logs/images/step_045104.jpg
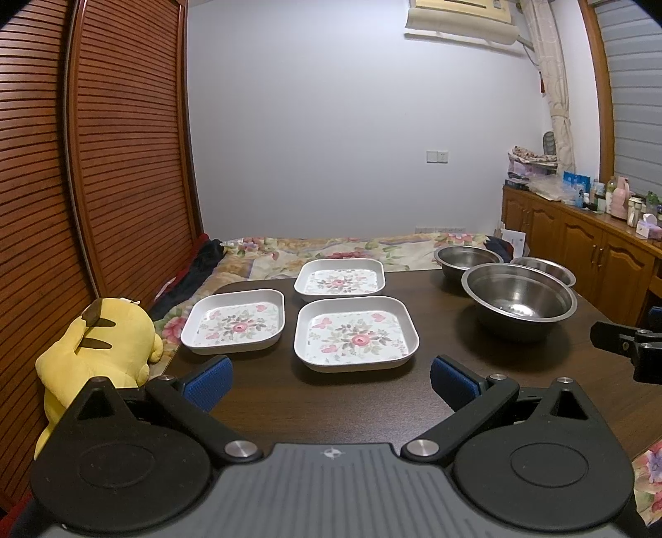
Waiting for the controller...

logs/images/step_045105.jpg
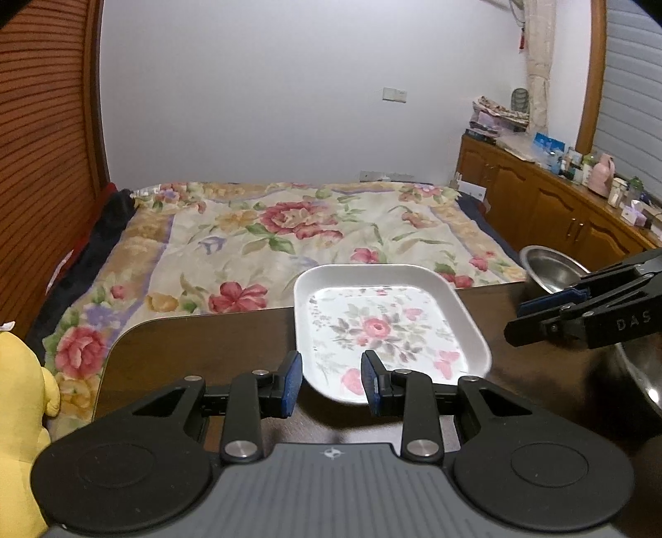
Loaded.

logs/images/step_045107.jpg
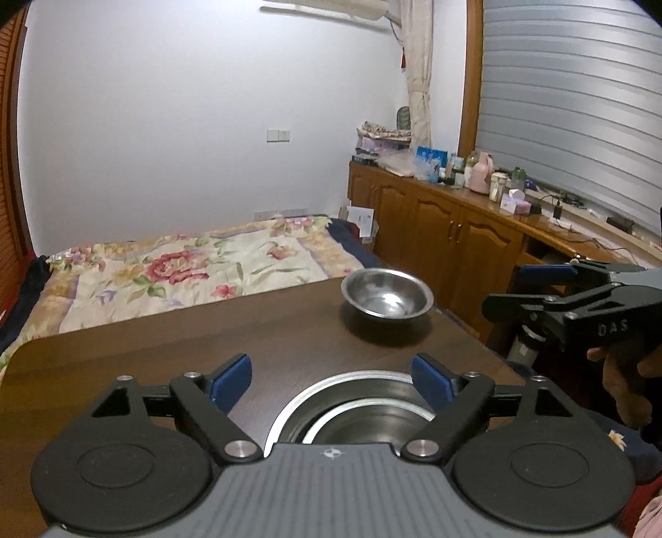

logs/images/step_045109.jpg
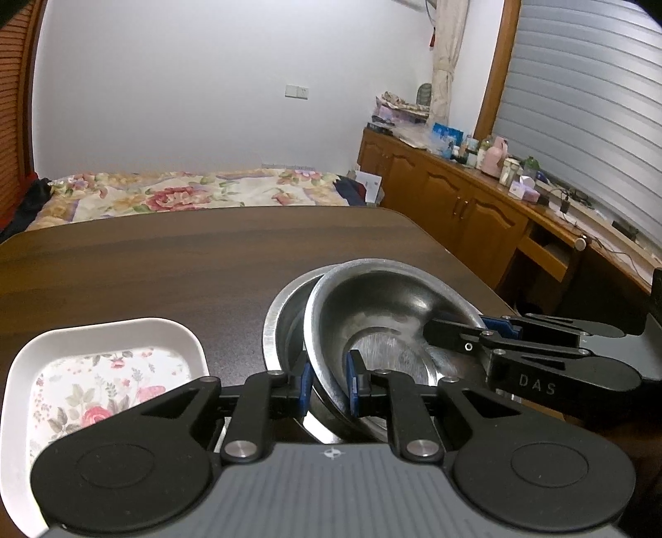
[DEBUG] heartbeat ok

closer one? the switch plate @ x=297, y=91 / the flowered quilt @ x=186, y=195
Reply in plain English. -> Between the switch plate @ x=297, y=91 and the flowered quilt @ x=186, y=195, the one that comes first in depth is the flowered quilt.
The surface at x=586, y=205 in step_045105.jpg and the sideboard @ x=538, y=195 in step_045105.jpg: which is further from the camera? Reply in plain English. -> As for the surface at x=586, y=205 in step_045105.jpg and the sideboard @ x=538, y=195 in step_045105.jpg, the farther away is the sideboard @ x=538, y=195 in step_045105.jpg.
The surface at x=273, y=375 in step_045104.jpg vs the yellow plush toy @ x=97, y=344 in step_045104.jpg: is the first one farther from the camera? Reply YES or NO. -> NO.
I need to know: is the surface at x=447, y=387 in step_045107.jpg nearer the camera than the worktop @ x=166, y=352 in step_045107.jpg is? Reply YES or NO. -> YES.
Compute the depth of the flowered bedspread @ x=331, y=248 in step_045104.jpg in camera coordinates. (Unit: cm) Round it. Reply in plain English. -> From the lens, the flowered bedspread @ x=331, y=248 in step_045104.jpg is about 155 centimeters away.
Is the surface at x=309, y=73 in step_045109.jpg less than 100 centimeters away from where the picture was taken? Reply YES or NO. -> NO.
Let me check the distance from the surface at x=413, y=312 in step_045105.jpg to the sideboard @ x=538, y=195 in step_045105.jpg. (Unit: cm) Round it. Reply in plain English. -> The surface at x=413, y=312 in step_045105.jpg and the sideboard @ x=538, y=195 in step_045105.jpg are 161 centimeters apart.
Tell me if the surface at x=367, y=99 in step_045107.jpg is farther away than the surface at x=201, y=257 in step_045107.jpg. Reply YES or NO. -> YES.
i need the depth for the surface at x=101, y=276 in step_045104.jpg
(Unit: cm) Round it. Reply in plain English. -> The estimated depth of the surface at x=101, y=276 in step_045104.jpg from the camera is 71 centimeters.
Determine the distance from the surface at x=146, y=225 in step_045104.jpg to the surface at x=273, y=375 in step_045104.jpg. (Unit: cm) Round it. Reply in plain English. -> From the surface at x=146, y=225 in step_045104.jpg to the surface at x=273, y=375 in step_045104.jpg it is 94 centimeters.
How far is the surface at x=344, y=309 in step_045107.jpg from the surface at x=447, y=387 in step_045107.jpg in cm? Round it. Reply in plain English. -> The straight-line distance between the surface at x=344, y=309 in step_045107.jpg and the surface at x=447, y=387 in step_045107.jpg is 36 centimeters.
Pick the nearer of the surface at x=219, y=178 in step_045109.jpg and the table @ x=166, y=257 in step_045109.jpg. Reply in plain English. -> Out of the surface at x=219, y=178 in step_045109.jpg and the table @ x=166, y=257 in step_045109.jpg, closest to the camera is the table @ x=166, y=257 in step_045109.jpg.
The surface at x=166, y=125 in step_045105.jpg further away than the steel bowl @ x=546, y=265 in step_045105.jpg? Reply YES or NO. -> YES.
